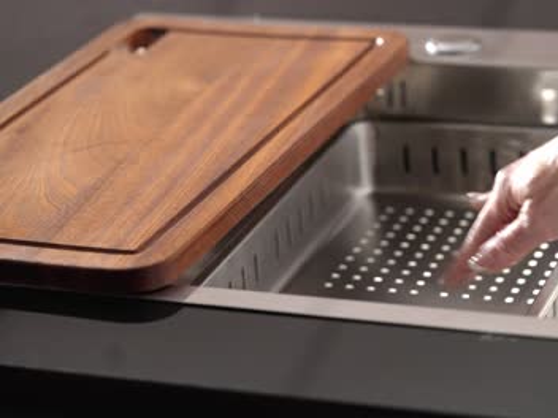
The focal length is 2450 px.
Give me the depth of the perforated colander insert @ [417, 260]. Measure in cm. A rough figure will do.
205 cm
